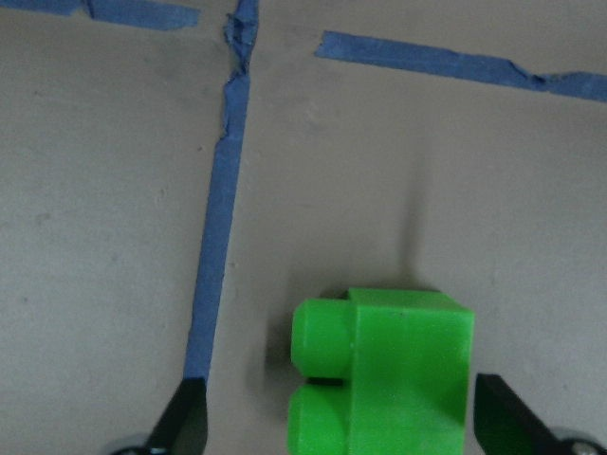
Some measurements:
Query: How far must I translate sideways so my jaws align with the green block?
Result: 1.7 centimeters right
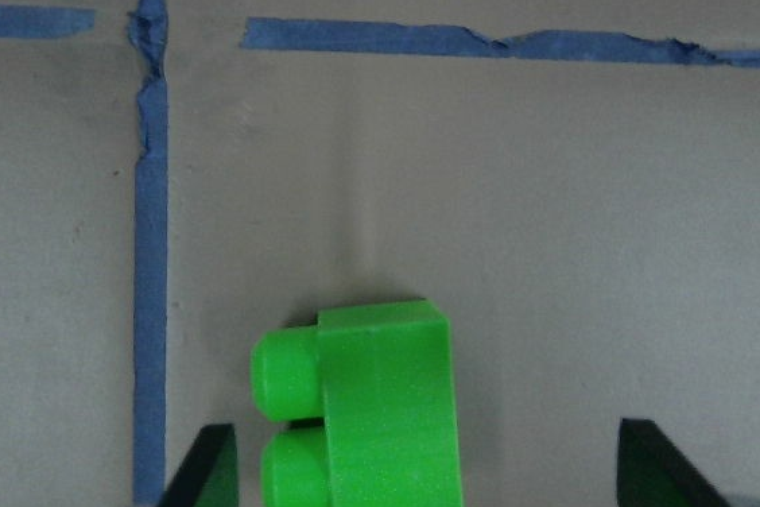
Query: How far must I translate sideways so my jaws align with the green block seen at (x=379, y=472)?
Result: 1.1 centimeters left
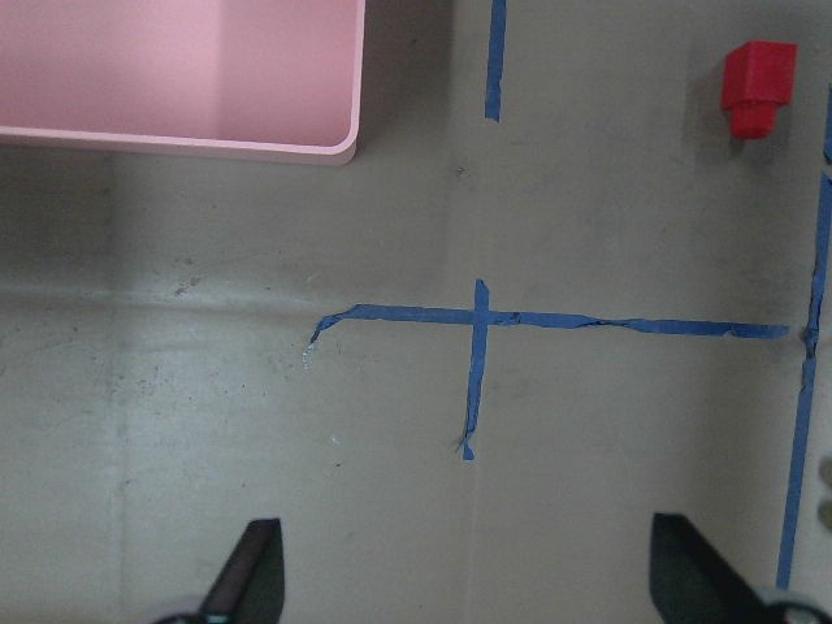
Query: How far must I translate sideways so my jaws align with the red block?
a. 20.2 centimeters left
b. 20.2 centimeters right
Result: b
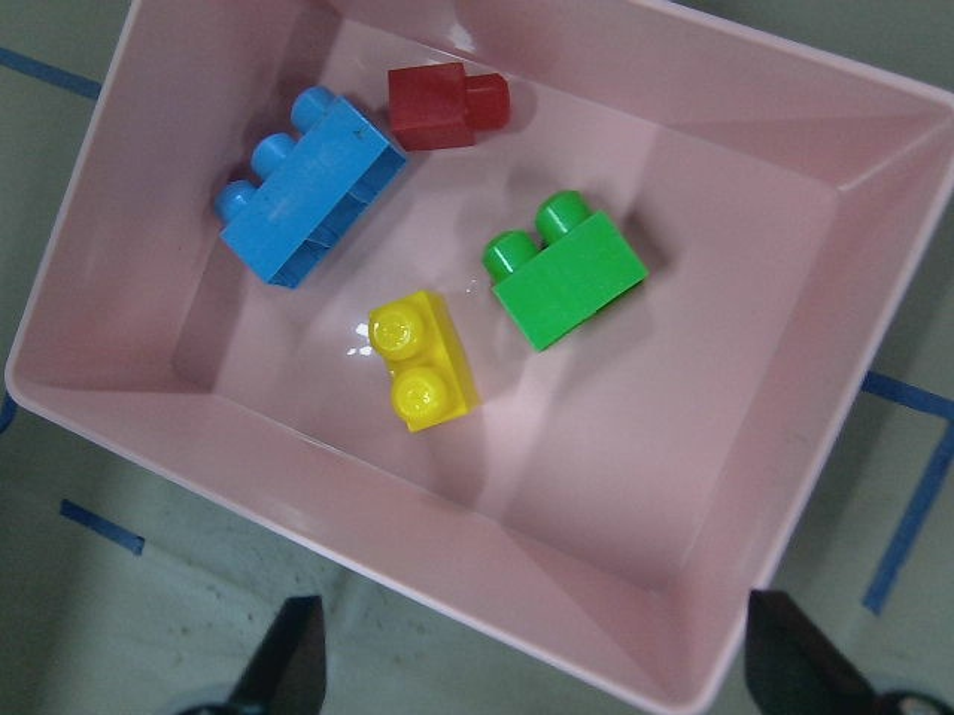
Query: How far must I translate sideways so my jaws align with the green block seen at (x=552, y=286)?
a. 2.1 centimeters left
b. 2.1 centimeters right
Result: b
